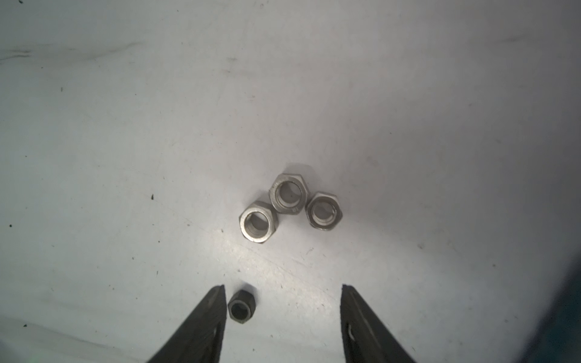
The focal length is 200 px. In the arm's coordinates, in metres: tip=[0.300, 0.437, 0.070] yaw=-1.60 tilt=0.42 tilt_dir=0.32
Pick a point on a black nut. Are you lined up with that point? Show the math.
Black nut: pixel (243, 304)
Where the gripper would land: (297, 254)
Gap right in the image ≈ -0.039 m
Gap up in the image ≈ -0.036 m
Image right, in the arm's axes = (cos(yaw), sin(yaw)) = (cos(-1.60), sin(-1.60)) = (-0.029, -1.000)
Image up, in the arm's axes = (-sin(yaw), cos(yaw)) = (1.000, -0.029)
Move = gap right × image right + gap up × image up = -0.039 × (-0.029, -1.000) + (-0.036) × (1.000, -0.029) = (-0.035, 0.040) m
Goal = tip + move = (0.300, 0.437) + (-0.035, 0.040) = (0.265, 0.477) m
Distance to move = √((-0.035)² + 0.040²) = 0.053 m
Lined up (within 0.02 m)? 0.053 ≥ 0.02, so no
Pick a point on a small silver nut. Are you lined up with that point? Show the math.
Small silver nut: pixel (289, 191)
Where the gripper would land: (297, 254)
Gap right in the image ≈ -0.005 m
Gap up in the image ≈ 0.042 m
Image right, in the arm's axes = (cos(yaw), sin(yaw)) = (cos(-1.60), sin(-1.60)) = (-0.029, -1.000)
Image up, in the arm's axes = (-sin(yaw), cos(yaw)) = (1.000, -0.029)
Move = gap right × image right + gap up × image up = -0.005 × (-0.029, -1.000) + 0.042 × (1.000, -0.029) = (0.042, 0.004) m
Goal = tip + move = (0.300, 0.437) + (0.042, 0.004) = (0.342, 0.441) m
Distance to move = √(0.042² + 0.004²) = 0.042 m
Lined up (within 0.02 m)? 0.042 ≥ 0.02, so no
